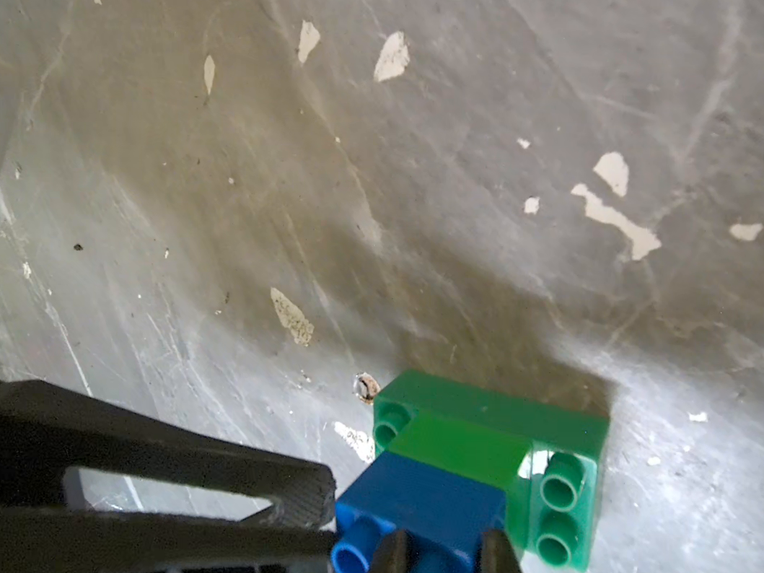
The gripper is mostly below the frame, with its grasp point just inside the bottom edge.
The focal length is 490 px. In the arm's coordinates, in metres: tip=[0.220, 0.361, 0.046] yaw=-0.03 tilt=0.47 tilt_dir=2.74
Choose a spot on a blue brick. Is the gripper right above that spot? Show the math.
Blue brick: at (424, 503)
Spot straight below the gripper: (437, 558)
Error right in the picture ≈ -0.003 m
Error up in the picture ≈ 0.009 m
Picture right, in the arm's axes = (cos(yaw), sin(yaw)) = (cos(-0.03), sin(-0.03)) = (1.000, -0.030)
Picture up, in the arm's axes = (-sin(yaw), cos(yaw)) = (0.030, 1.000)
Move = error right × picture right + error up × picture up = -0.003 × (1.000, -0.030) + 0.009 × (0.030, 1.000) = (-0.003, 0.009) m
Target = tip + move = (0.220, 0.361) + (-0.003, 0.009) = (0.217, 0.370) m
Distance to move = √((-0.003)² + 0.009²) = 0.009 m
Lined up (within 0.02 m)? 0.009 < 0.02, so yes
